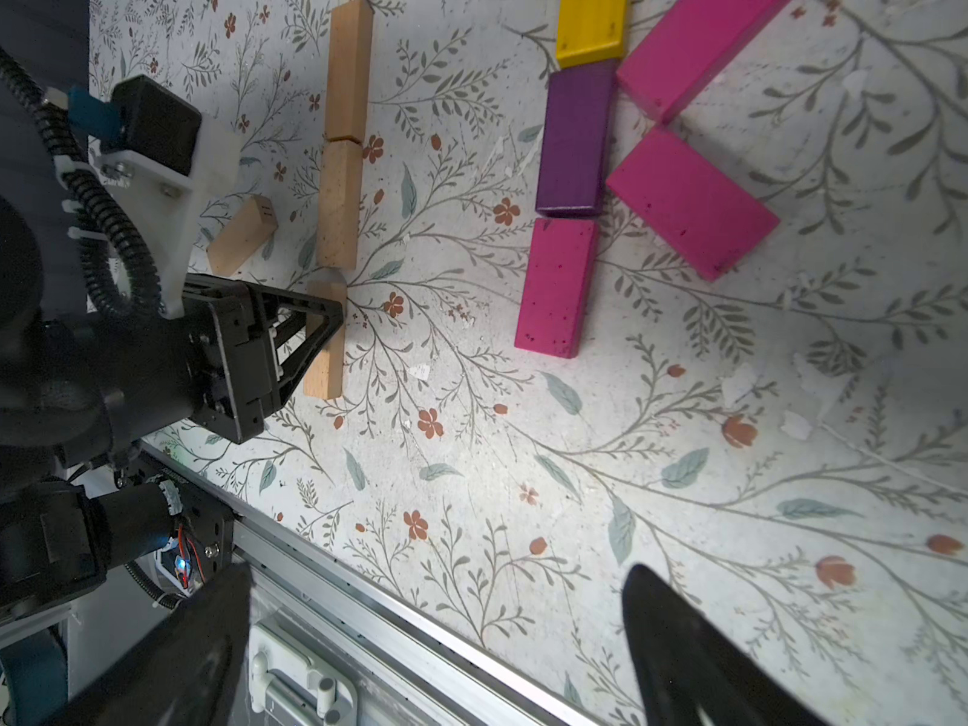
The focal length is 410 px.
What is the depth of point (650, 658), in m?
0.084
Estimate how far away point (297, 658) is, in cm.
30.7
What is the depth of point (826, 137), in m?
0.153
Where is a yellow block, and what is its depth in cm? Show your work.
Position in the image: (604, 43)
Edges: (557, 34), (624, 34)
Size in the image = 624 - 557 = 67 px
Actual size: about 2.9 cm
Depth = focal length * actual size / size in the image = 410 * 2.9 / 67 = 17.7 cm
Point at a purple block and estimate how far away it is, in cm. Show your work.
Position in the image: (572, 170)
Edges: (544, 133), (607, 140)
Size in the image = sqrt((607 - 544)^2 + (140 - 133)^2) = 63 px
Actual size: about 2.9 cm
Depth = focal length * actual size / size in the image = 410 * 2.9 / 63 = 18.9 cm
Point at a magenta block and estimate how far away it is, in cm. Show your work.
Position in the image: (552, 311)
Edges: (526, 280), (588, 290)
Size in the image = sqrt((588 - 526)^2 + (290 - 280)^2) = 63 px
Actual size: about 2.9 cm
Depth = focal length * actual size / size in the image = 410 * 2.9 / 63 = 18.9 cm
